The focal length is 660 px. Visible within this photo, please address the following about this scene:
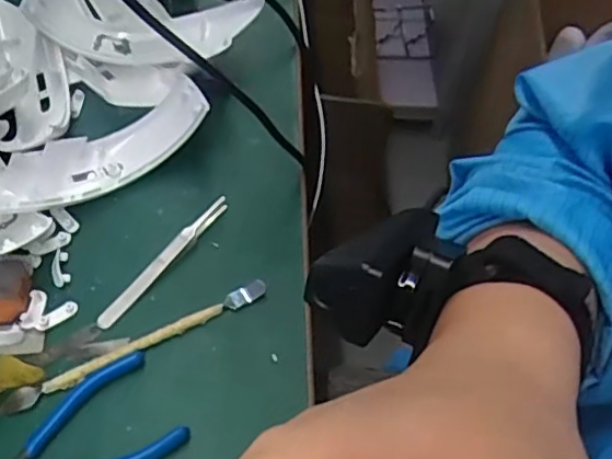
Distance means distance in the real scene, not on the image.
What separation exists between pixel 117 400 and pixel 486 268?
0.230 m

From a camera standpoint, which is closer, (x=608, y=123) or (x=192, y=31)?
(x=608, y=123)

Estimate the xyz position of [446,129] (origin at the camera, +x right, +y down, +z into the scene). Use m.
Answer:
(0.213, -0.152, 1.040)

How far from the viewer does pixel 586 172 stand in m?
0.311

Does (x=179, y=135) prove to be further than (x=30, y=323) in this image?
Yes

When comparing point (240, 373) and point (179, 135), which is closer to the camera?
point (240, 373)

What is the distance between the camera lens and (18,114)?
1.545ft

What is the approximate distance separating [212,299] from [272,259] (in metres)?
0.047

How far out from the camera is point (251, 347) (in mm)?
391

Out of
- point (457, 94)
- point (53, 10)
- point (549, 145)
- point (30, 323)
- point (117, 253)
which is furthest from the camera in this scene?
point (457, 94)

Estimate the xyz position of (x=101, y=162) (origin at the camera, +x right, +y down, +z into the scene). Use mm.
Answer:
(-142, -46, 451)

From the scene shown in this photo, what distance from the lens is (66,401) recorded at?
1.174 ft

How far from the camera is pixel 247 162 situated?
1.497 feet

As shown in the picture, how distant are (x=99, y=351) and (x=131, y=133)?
15.6 centimetres

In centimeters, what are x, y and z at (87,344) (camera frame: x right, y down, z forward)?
(-13.0, 6.8, 38.5)

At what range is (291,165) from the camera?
1.517 ft

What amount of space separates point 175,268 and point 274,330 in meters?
0.074

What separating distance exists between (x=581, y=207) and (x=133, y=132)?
29.5 centimetres

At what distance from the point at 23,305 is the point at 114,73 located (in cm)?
19.7

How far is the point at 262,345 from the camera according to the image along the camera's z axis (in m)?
0.392

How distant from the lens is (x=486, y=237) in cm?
29.0

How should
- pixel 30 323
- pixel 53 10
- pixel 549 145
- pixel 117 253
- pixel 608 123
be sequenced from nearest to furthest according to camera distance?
pixel 608 123 < pixel 549 145 < pixel 30 323 < pixel 117 253 < pixel 53 10

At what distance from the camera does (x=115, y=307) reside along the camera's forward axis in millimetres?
395
